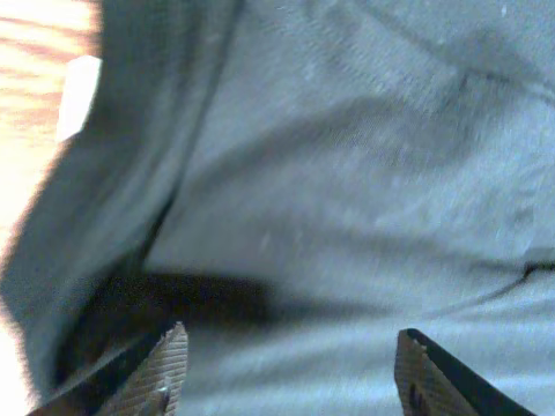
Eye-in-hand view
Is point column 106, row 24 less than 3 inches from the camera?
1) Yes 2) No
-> 2
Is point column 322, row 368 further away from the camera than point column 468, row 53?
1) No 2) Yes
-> 2
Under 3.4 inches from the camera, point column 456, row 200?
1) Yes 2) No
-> 2
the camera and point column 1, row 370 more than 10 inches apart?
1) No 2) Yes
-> 1
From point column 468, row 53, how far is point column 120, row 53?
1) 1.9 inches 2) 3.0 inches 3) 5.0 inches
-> 3
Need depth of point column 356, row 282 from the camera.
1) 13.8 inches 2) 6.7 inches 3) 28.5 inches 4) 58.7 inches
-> 2
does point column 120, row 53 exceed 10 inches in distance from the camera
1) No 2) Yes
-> 1
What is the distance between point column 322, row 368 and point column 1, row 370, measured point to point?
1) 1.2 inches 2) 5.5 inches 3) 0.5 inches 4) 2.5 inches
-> 2
